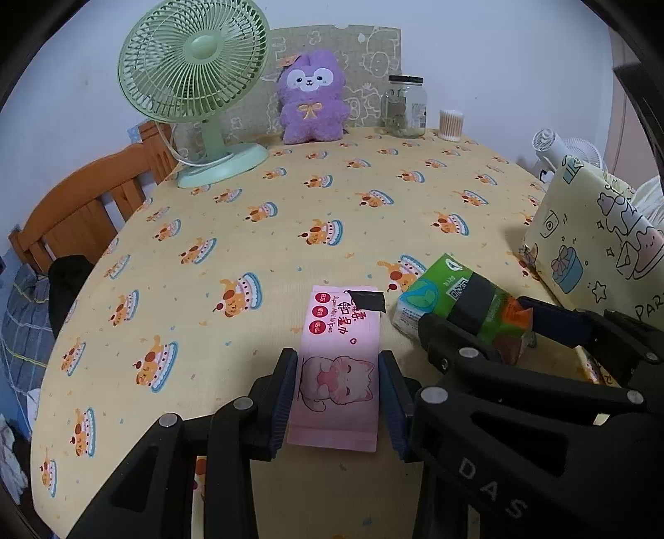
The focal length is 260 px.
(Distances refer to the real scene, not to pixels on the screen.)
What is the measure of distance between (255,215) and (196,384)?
17.8 centimetres

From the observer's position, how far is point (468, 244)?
0.633ft

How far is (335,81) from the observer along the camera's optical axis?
14.78 inches

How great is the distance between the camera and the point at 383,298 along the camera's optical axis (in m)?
0.145

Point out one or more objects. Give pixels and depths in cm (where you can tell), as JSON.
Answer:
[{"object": "table", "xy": [291, 199], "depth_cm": 26.2}, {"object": "purple plush toy", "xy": [312, 98], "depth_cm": 37.9}, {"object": "green desk fan", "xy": [195, 62]}, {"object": "glass jar", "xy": [406, 106]}]

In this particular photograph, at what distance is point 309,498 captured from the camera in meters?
0.083

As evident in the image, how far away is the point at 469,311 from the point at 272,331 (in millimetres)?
110

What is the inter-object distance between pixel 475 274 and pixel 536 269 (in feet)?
0.290

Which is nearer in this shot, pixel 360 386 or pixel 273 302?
pixel 360 386

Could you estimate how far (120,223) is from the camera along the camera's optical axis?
537mm

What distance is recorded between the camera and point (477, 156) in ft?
1.234

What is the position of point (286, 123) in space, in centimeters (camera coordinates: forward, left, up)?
(41.6, 9.5, 32.7)

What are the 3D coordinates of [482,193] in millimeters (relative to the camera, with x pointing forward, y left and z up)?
(261, -182, 119)

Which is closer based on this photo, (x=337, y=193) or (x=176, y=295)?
(x=176, y=295)

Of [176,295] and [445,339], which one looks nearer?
[445,339]

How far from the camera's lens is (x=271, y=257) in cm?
19.5

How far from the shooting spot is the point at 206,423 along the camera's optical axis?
69 millimetres

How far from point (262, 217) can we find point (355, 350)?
0.584 ft
